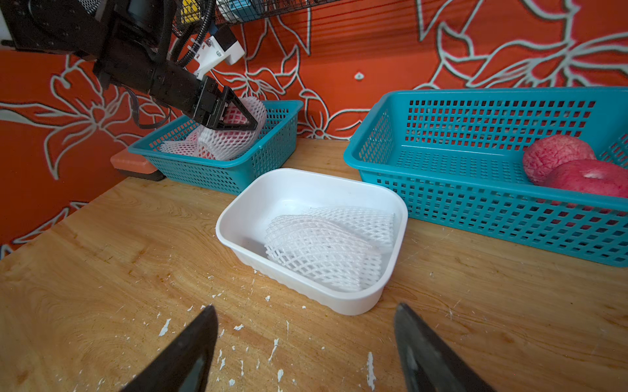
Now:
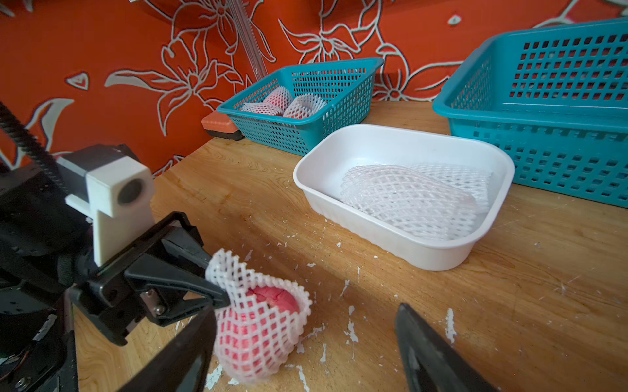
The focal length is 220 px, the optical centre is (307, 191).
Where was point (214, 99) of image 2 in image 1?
[128, 134]
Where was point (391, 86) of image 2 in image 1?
[315, 126]
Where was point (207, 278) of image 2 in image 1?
moved
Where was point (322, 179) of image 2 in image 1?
[251, 225]
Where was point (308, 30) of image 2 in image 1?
[234, 70]
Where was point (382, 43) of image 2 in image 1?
[303, 88]
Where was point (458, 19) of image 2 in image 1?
[362, 75]
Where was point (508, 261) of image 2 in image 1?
[412, 293]
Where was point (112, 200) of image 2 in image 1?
moved
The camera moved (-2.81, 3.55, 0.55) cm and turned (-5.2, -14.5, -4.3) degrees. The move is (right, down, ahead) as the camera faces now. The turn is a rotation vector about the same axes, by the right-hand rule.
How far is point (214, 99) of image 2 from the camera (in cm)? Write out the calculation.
Match in image 1: (128, 134)
Lens distortion: small, but non-square pixels can throw off triangulation
Depth ≈ 77.1 cm
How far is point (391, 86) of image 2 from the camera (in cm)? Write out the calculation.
Match in image 1: (315, 126)
Lens distortion: small, but non-square pixels can throw off triangulation
Depth ≈ 57.8 cm
